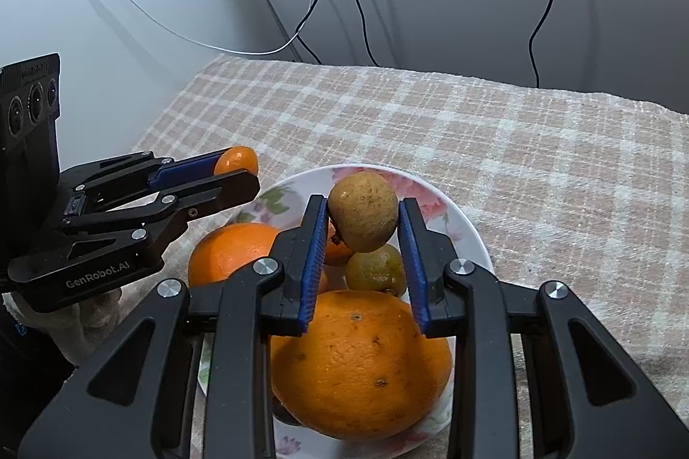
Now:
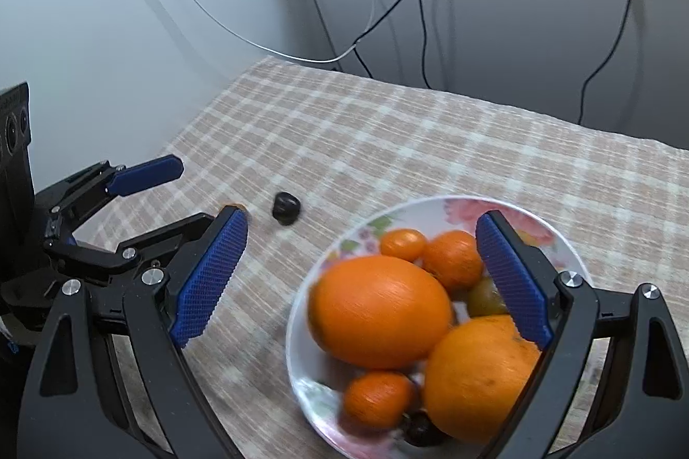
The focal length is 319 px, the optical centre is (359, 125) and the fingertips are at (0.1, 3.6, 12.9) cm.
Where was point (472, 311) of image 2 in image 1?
[349, 283]
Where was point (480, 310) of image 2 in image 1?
[355, 283]
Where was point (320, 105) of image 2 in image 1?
[254, 93]
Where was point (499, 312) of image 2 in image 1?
[370, 286]
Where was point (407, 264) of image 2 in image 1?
[271, 232]
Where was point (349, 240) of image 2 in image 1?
[243, 212]
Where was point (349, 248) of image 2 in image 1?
[245, 221]
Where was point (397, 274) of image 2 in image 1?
[257, 241]
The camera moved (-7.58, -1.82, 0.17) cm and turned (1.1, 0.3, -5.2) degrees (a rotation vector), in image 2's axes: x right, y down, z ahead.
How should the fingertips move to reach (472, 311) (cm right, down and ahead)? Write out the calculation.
Match in image 1: (349, 283)
Lens distortion: too large to triangulate
Depth by eye ≈ 14.7 cm
Right of the camera ≈ 6.3 cm
Down from the camera ≈ 10.3 cm
Offset = (right, down, depth) − fingertips = (6.3, 10.3, 14.7) − (0.1, 3.6, 12.9) = (6.2, 6.7, 1.8) cm
Between the fingers? no
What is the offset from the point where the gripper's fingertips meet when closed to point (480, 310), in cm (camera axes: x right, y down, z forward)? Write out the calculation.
Match in image 1: (355, 283)
Lens distortion: too large to triangulate
Depth by eye ≈ 14.3 cm
Right of the camera ≈ 6.6 cm
Down from the camera ≈ 10.1 cm
Offset = (right, down, depth) − fingertips = (6.6, 10.1, 14.3) − (0.1, 3.6, 12.9) = (6.5, 6.5, 1.4) cm
Between the fingers? no
